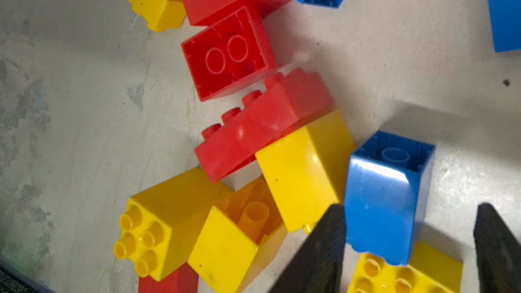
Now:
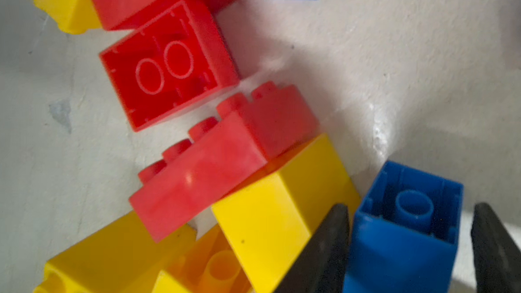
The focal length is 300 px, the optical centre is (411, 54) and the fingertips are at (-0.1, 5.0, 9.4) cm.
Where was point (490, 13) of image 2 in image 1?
[461, 20]
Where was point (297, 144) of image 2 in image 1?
[320, 111]
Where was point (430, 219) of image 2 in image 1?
[406, 162]
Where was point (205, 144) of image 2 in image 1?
[253, 107]
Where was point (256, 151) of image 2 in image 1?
[291, 111]
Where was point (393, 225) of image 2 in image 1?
[379, 162]
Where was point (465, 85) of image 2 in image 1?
[443, 72]
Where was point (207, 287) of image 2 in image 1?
[245, 224]
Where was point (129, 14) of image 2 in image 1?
[207, 15]
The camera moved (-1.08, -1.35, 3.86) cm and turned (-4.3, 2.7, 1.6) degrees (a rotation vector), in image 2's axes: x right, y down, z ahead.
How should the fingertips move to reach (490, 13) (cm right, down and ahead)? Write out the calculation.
Match in image 1: (461, 20)
Lens distortion: small
Without the rotation = (461, 20) rotated by (4.3, -2.7, -1.6) degrees = (446, -4)
Parallax in x = 446 - 490 = -44 px
Pixels from centre = 446 - 411 = 35 px
Depth = (focal length × move right - pixels from centre × move ahead) / parallax = (300 × (-1.08) - 35 × 3.86) / (-44) = (-324 - 135.1) / (-44) = -459.1 / (-44) = 10.4 cm
Right of the camera = (x - centre x) × depth / focal length = (490 - 411) × 10.4 / 300 = 2.7 cm
Down from the camera = (y - centre y) × depth / focal length = (13 - 54) × 10.4 / 300 = -1.4 cm
From the fingertips = (right, down, depth) - fingertips = (2.7, -1.4, 10.4) - (-0.1, 5.0, 9.4) = (2.8, -6.4, 1.0) cm
Between the fingers? no
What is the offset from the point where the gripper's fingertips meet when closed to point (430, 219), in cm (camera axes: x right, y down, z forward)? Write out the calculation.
Match in image 1: (406, 162)
Lens distortion: small
Without the rotation = (406, 162) rotated by (4.3, -2.7, -1.6) degrees = (395, 138)
Parallax in y = 138 - 219 = -81 px
Pixels from centre = 138 - 54 = 84 px
Depth = (focal length × move down - pixels from centre × move ahead) / parallax = (300 × (-1.35) - 84 × 3.86) / (-81) = (-405 - 324.24) / (-81) = -729.24 / (-81) = 9.0 cm
Right of the camera ≈ 0.6 cm
Down from the camera ≈ 4.7 cm
From the fingertips = (right, down, depth) - fingertips = (0.6, 4.7, 9.0) - (-0.1, 5.0, 9.4) = (0.7, -0.3, -0.4) cm
Between the fingers? yes
